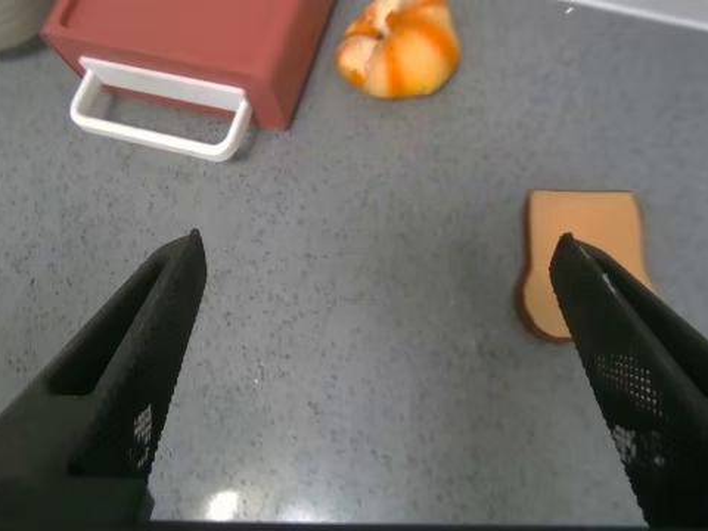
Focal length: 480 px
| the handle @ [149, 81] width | 2.3 inches |
